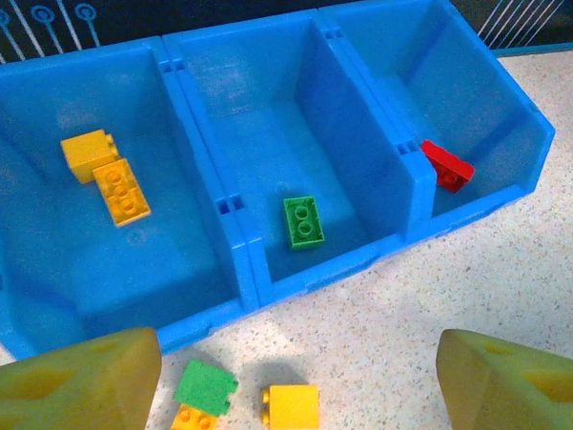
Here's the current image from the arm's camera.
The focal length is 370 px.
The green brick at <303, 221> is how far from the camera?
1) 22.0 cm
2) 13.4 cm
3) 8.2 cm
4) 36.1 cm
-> 4) 36.1 cm
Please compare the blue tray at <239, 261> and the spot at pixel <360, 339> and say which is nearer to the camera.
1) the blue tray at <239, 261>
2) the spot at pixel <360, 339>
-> 1) the blue tray at <239, 261>
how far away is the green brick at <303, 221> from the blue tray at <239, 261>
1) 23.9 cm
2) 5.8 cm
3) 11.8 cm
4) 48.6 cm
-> 3) 11.8 cm
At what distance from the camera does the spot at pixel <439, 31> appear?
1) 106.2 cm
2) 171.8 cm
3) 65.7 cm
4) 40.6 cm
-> 4) 40.6 cm
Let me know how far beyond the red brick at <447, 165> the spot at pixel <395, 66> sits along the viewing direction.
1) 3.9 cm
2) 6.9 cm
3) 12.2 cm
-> 2) 6.9 cm
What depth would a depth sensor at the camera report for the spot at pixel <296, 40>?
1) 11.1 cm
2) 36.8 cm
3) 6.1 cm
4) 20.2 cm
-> 2) 36.8 cm
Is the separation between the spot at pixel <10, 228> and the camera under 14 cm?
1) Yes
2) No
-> 2) No
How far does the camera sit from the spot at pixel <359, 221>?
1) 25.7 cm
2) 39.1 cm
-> 2) 39.1 cm
